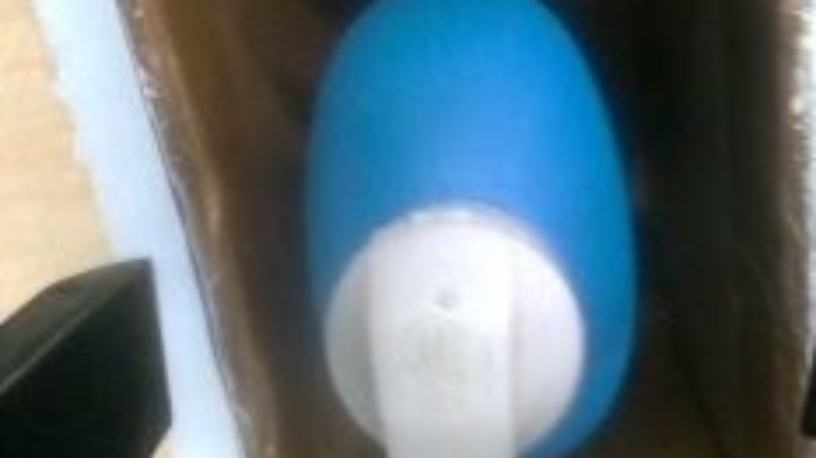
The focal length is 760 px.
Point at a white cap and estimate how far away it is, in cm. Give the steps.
Location: (453, 312)
Opposite edges: (359, 252), (543, 435)
Span in pixels = √((543 − 359)² + (435 − 252)²) = 260 px
Real span ≈ 3.2 cm
Depth = focal length × real span / span in pixels = 760 × 3.2 / 260 = 9.4 cm
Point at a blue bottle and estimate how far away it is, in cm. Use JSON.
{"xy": [467, 218], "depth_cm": 9.4}
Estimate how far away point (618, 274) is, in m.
0.118
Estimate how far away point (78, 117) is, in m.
0.307
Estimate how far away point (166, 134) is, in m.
0.126
